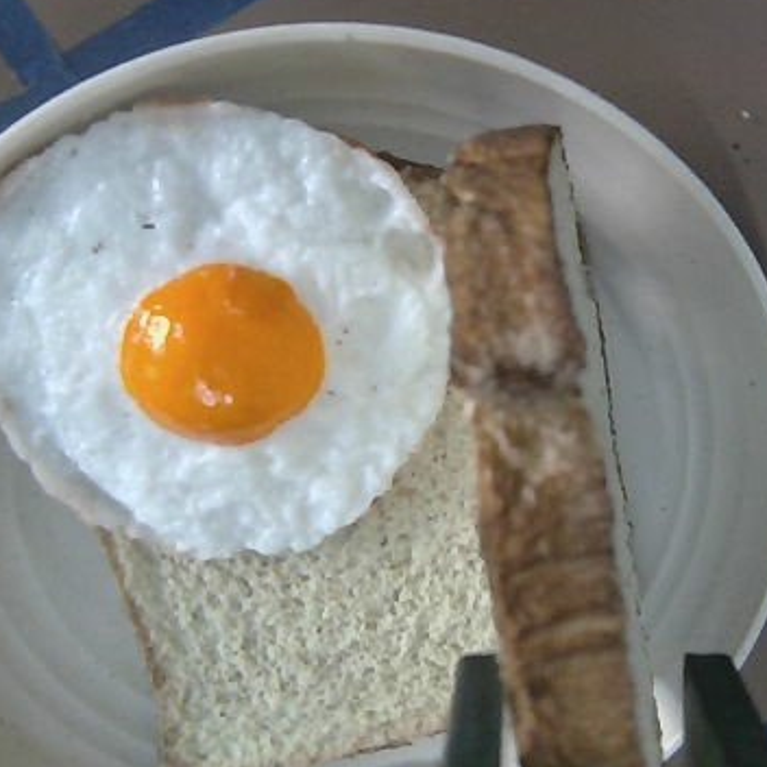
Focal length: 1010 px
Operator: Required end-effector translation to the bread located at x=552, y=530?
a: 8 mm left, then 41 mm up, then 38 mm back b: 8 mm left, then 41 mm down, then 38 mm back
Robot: a
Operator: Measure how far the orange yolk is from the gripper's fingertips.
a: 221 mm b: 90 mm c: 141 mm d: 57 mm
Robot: b
